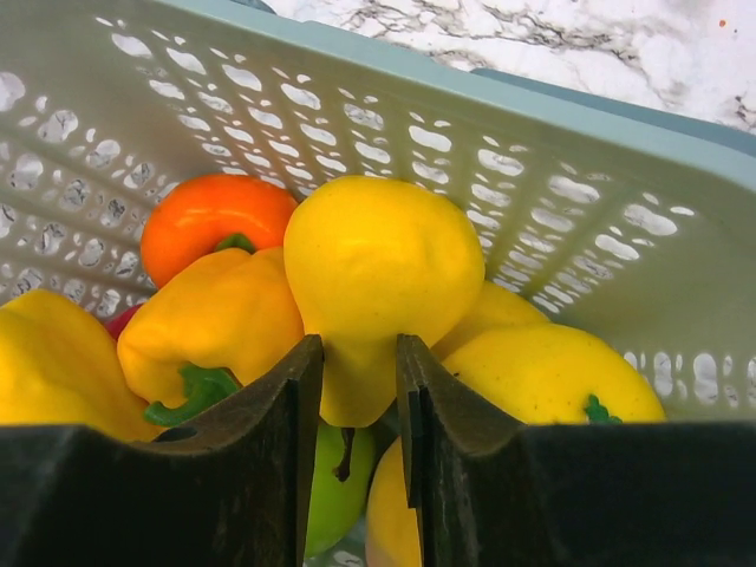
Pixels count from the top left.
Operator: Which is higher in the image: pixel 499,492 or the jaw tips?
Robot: The jaw tips.
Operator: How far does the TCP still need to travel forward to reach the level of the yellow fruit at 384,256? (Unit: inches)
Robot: 0.5
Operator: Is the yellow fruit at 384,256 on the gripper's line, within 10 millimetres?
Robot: No.
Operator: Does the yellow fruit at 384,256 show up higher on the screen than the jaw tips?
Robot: Yes.
